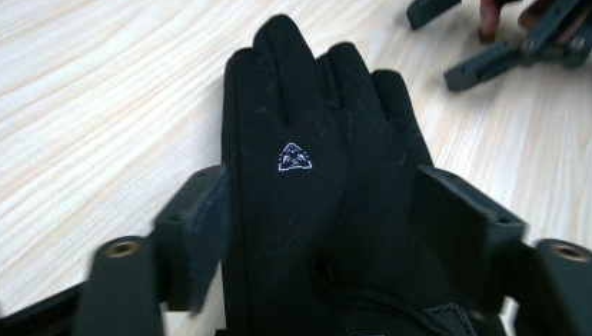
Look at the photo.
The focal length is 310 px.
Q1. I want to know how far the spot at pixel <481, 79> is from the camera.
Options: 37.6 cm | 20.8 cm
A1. 20.8 cm

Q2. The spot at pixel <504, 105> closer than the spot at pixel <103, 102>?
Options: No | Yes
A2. No

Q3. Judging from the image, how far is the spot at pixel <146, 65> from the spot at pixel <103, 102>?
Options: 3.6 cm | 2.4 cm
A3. 3.6 cm

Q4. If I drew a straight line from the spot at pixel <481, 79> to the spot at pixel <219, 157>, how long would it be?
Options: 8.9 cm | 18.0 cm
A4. 18.0 cm

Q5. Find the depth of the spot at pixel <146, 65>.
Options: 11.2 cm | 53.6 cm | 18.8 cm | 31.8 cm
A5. 18.8 cm

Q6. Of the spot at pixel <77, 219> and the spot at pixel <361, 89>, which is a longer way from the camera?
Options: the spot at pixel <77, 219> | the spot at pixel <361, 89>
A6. the spot at pixel <361, 89>

